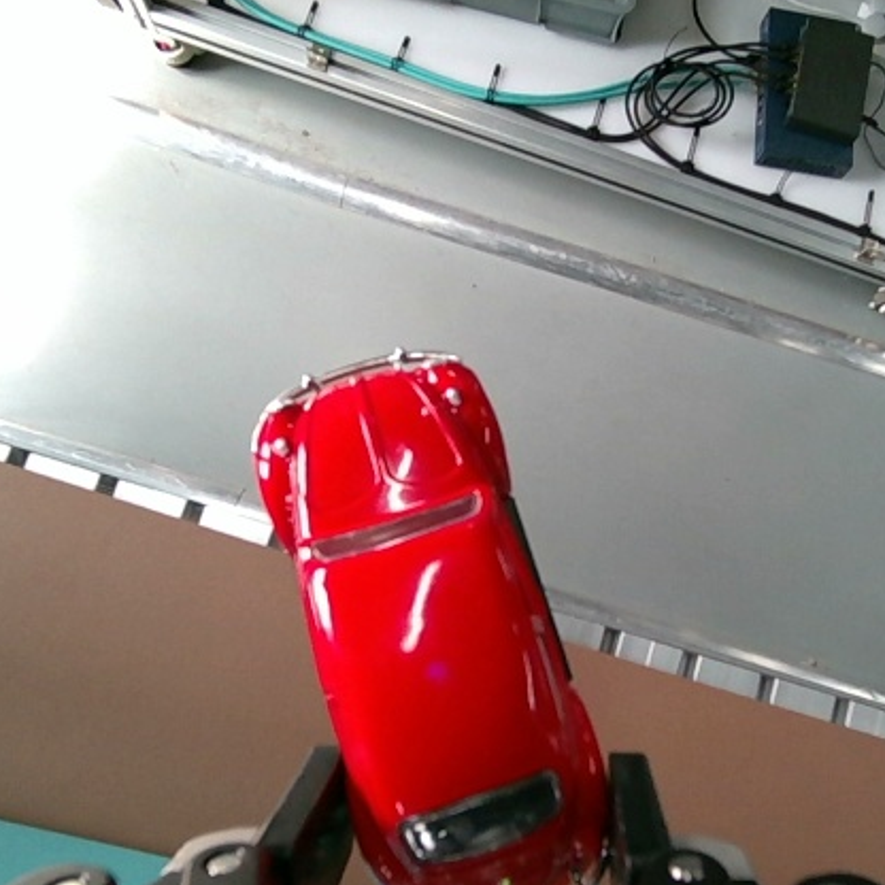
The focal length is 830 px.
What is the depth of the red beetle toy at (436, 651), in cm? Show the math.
Physical size ≈ 3.9 cm
Edges: (322, 686), (550, 617)
Size in pixels = √((550 − 322)² + (686 − 617)²) = 238 px
Depth = focal length × physical size / size in pixels = 830 × 3.9 / 238 = 13.6 cm
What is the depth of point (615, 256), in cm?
121.8
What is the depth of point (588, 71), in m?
1.137
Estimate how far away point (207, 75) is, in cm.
117.2
